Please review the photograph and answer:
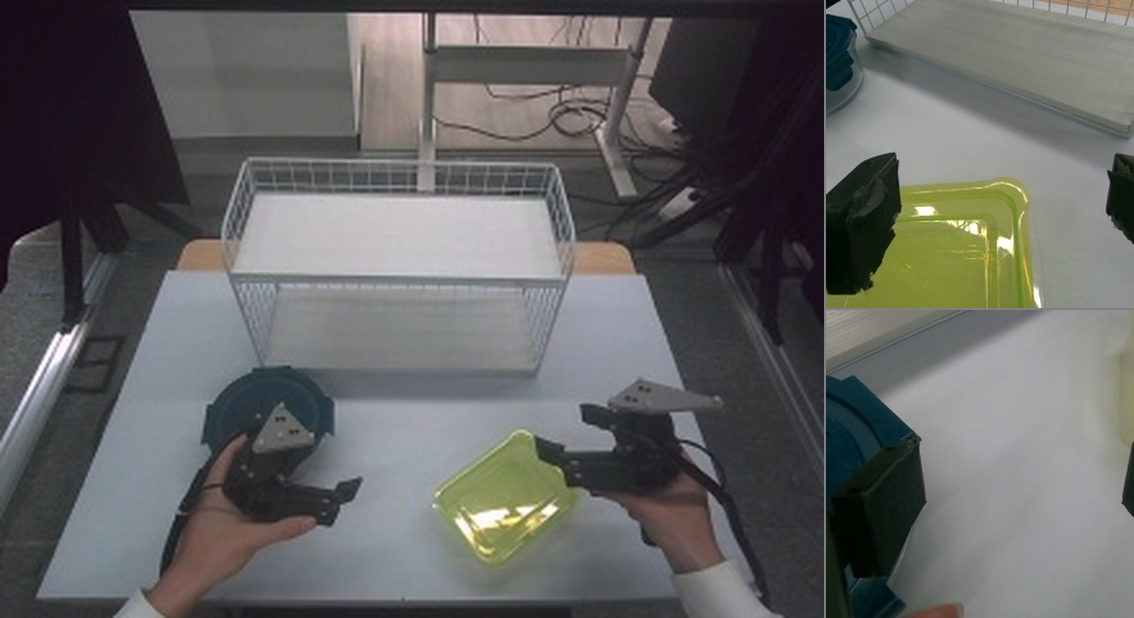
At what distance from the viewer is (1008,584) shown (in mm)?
172

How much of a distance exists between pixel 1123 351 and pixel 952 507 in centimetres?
23.4

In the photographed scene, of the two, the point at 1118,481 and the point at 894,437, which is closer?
the point at 894,437

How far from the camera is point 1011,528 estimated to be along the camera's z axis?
0.187 meters

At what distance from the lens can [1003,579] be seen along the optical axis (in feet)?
0.567

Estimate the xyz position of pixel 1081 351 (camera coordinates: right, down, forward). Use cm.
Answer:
(10.2, -11.2, 26.9)

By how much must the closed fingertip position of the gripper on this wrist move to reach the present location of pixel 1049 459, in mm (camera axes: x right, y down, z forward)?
(34, -6, 103)

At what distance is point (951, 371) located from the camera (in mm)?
249

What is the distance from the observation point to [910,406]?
0.752 feet

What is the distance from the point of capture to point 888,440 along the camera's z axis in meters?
0.139

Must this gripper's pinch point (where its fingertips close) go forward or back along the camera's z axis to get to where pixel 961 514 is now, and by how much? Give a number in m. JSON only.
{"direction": "forward", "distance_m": 0.081}

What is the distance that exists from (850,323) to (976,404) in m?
0.130

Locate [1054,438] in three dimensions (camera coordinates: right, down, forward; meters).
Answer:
(0.061, -0.020, 0.221)

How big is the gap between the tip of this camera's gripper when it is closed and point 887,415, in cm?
8.0

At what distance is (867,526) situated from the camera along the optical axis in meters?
0.074

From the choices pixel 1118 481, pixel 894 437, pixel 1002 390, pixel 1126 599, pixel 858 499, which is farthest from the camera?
pixel 1002 390

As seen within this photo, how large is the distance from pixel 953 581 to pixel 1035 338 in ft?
0.762

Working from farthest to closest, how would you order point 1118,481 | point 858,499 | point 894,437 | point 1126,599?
point 1118,481 → point 1126,599 → point 894,437 → point 858,499

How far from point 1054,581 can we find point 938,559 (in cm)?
7.5

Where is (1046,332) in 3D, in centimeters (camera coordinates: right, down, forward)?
(6.8, -13.4, 27.8)

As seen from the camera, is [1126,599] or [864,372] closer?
[1126,599]

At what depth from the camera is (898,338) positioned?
0.836 feet

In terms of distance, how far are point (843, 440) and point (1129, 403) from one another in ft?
0.755

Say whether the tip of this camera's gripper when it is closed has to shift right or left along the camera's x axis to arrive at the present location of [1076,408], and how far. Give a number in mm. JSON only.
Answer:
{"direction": "right", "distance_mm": 65}

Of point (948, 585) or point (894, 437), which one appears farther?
point (948, 585)

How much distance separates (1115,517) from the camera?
0.193m

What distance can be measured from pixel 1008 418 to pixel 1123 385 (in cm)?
12.0
